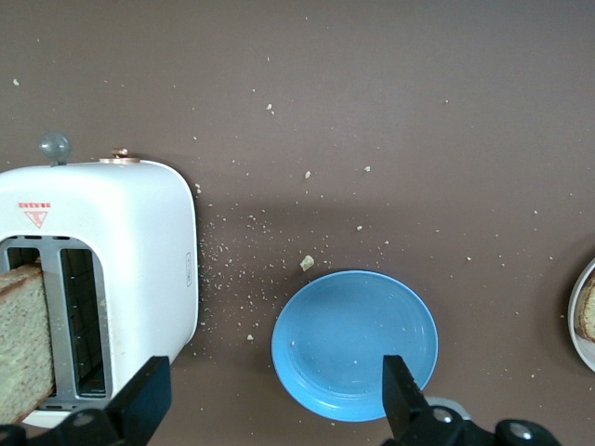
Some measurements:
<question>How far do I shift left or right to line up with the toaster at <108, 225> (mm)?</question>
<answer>left 134</answer>
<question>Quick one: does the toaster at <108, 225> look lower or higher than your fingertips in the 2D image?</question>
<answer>Higher.</answer>
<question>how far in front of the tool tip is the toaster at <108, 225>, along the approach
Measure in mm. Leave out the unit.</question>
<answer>108</answer>
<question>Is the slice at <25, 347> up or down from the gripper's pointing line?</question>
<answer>down</answer>
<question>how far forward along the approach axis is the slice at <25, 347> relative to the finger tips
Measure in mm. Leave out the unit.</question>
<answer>101</answer>
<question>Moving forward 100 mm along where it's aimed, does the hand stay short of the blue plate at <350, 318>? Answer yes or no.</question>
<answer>Yes.</answer>
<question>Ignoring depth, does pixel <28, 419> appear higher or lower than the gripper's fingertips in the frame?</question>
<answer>Lower.</answer>
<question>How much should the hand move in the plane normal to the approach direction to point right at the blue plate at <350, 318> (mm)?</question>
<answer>right 70, then down 73</answer>
